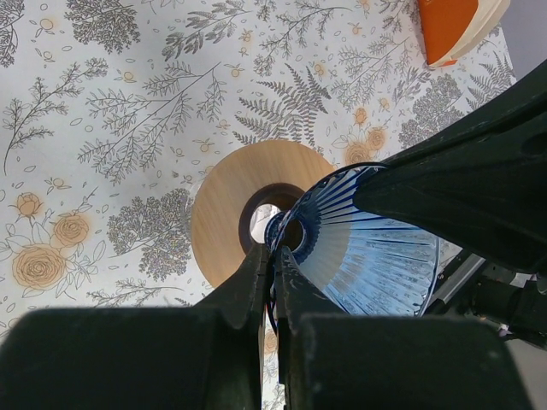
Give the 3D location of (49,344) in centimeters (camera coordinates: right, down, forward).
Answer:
(-2.1, 1.3, 3.1)

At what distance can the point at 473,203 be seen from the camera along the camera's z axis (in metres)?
0.129

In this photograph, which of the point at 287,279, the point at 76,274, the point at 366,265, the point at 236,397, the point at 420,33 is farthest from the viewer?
the point at 420,33

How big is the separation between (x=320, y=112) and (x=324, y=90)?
27 mm

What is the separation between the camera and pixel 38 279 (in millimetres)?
293

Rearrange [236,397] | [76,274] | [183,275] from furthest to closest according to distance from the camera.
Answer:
[183,275], [76,274], [236,397]

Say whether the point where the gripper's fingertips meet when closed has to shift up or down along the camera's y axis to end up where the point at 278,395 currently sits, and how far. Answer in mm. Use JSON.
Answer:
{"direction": "down", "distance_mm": 21}

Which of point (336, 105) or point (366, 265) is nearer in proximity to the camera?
point (366, 265)

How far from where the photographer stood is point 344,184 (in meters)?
0.155

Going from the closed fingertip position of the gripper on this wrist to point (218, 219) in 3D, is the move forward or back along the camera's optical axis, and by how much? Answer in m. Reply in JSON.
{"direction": "forward", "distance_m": 0.062}

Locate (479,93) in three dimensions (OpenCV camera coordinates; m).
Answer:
(0.332, -0.186, 0.533)

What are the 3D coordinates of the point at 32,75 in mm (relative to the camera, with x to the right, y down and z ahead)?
(-206, -113, 281)

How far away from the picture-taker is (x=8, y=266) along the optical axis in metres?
0.283

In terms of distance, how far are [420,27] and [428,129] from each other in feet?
0.469

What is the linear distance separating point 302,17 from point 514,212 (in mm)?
351

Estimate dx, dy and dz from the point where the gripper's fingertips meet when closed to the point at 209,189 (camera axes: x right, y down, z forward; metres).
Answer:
(-0.038, -0.031, 0.058)

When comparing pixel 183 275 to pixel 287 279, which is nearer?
pixel 287 279

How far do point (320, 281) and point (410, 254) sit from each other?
2.03 inches

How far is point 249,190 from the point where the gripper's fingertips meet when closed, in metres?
0.077

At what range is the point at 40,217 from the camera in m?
0.290

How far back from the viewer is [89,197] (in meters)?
0.306

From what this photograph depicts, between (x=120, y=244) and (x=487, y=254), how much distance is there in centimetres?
30.0

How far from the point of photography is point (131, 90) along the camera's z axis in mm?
314

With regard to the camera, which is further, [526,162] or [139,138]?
[139,138]

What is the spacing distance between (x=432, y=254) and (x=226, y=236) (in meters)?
0.120

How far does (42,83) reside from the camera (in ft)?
0.931

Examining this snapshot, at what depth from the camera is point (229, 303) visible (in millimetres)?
80
